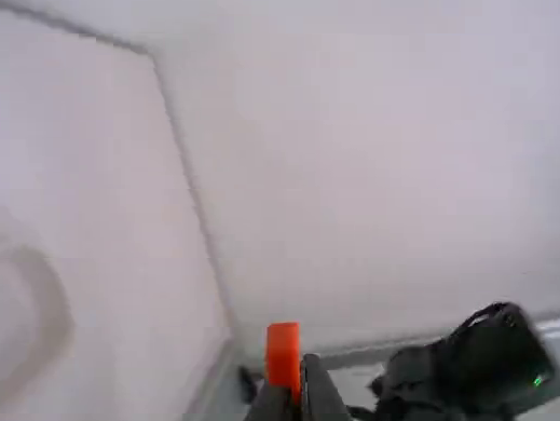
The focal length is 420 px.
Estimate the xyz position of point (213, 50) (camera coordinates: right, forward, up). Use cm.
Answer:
(-14.5, 93.8, 34.9)

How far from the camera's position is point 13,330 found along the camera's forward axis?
0.452 metres

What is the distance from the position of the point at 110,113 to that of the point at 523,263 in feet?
2.955

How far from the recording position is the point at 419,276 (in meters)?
0.956

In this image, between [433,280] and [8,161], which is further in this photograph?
[433,280]

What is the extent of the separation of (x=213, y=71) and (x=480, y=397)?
853mm

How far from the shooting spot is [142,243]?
0.750m

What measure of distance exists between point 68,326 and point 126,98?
0.479 metres

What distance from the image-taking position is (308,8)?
2.920 ft

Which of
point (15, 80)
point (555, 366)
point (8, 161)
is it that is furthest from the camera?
point (15, 80)

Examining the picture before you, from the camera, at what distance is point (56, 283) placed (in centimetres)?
48.4

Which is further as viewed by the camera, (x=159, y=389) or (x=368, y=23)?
(x=368, y=23)

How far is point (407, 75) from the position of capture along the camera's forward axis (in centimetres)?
88.1

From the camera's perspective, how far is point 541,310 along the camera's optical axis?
3.035 feet

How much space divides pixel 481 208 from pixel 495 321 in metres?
0.698

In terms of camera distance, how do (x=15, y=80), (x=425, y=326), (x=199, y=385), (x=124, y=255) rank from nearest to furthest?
1. (x=15, y=80)
2. (x=124, y=255)
3. (x=199, y=385)
4. (x=425, y=326)

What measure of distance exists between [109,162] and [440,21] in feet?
2.276

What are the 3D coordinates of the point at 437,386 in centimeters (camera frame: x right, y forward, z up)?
(11.0, 28.3, -12.3)

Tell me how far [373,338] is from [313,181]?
406mm

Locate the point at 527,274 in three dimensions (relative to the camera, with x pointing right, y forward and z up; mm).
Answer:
(555, 916, -144)

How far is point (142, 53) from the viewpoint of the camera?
3.028ft

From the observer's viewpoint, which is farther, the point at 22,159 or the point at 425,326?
the point at 425,326

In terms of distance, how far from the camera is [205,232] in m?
1.020
